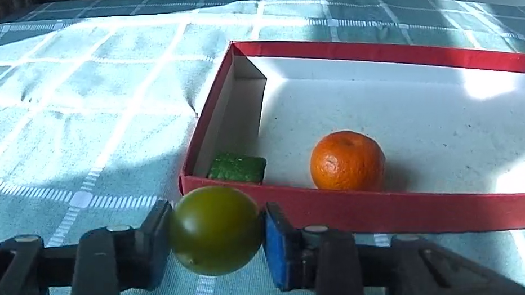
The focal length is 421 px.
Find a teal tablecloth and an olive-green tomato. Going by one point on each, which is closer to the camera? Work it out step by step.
Teal tablecloth: pixel (61, 111), depth ≈ 34.6 cm
Olive-green tomato: pixel (216, 230), depth ≈ 12.4 cm
Comparison: 12.4 < 34.6
Closer to the camera: olive-green tomato
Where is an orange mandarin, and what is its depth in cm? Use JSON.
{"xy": [347, 160], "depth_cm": 22.1}
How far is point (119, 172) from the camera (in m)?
0.272
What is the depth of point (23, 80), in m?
0.406
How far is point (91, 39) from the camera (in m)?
0.497
